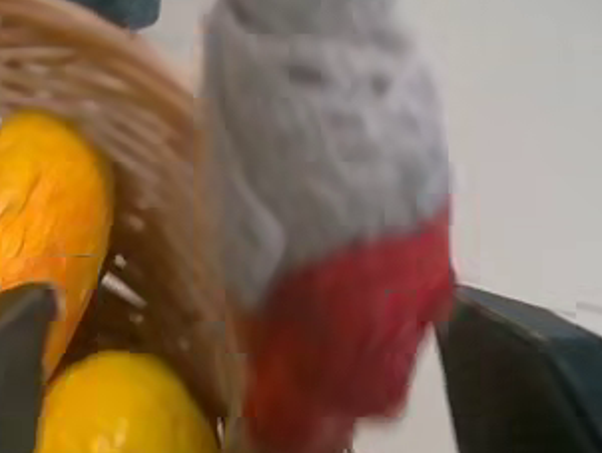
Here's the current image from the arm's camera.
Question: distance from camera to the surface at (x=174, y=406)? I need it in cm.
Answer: About 16.6 cm.

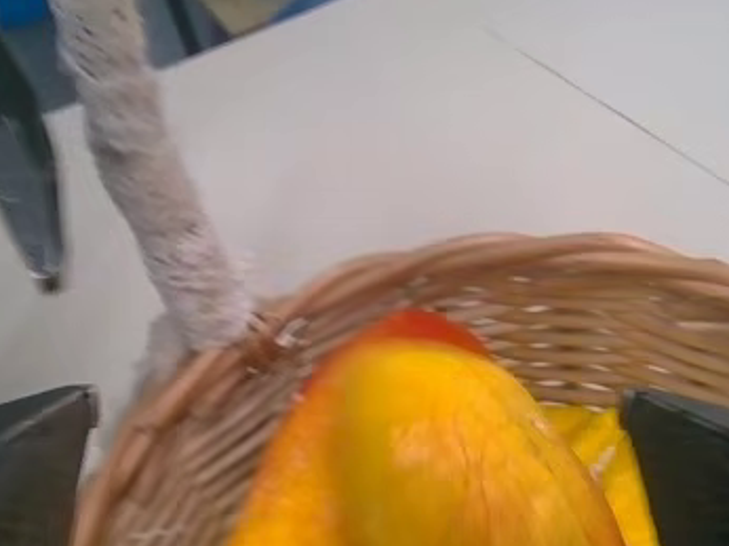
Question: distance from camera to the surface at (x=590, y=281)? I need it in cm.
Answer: About 22.0 cm.

